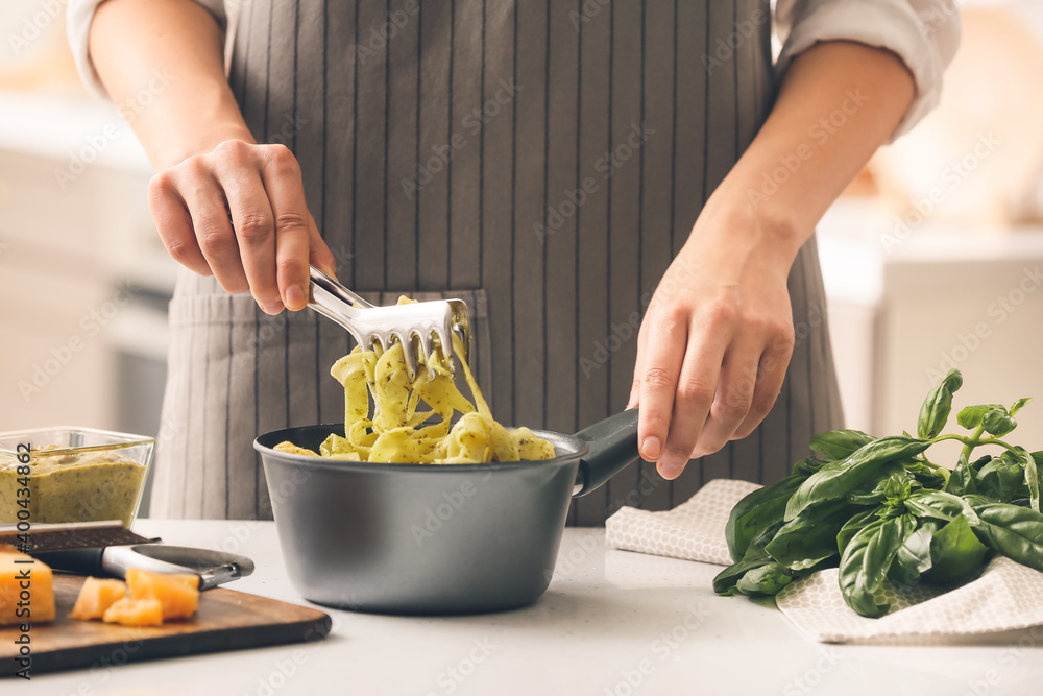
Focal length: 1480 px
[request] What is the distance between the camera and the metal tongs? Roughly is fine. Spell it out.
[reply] eighty-five centimetres
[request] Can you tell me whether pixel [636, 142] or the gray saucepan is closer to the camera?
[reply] the gray saucepan
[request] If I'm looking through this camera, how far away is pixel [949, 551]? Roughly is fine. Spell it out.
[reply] eighty centimetres
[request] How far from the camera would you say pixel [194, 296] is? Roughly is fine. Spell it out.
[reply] one hundred seventeen centimetres
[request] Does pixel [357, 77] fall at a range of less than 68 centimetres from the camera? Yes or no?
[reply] no
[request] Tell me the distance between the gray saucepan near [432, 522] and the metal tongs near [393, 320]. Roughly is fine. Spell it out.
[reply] thirteen centimetres
